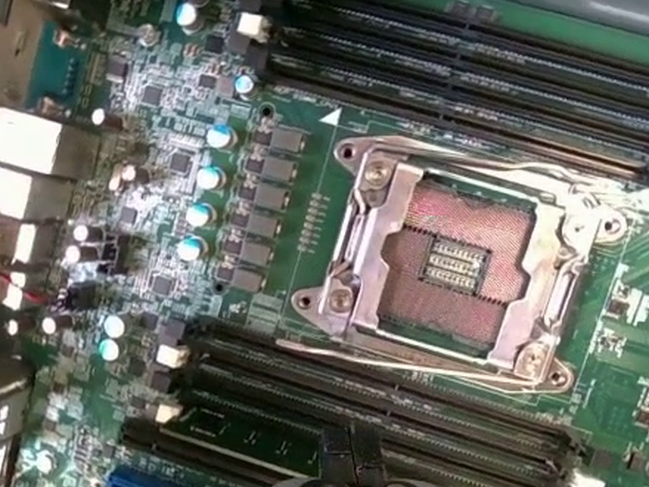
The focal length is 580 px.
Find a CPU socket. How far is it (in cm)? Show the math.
Pixel: (456, 273)
Edge pixels: (432, 370), (485, 159)
Apparent size = √((485 - 432)² + (370 - 159)²) = 218 px
Physical size ≈ 7.5 cm
Depth = focal length · physical size / apparent size = 580 · 7.5 / 218 = 20.0 cm
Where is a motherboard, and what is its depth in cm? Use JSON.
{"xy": [491, 248], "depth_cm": 20.0}
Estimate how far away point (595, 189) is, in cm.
19.4
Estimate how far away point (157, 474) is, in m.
0.23
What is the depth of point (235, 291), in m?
0.21
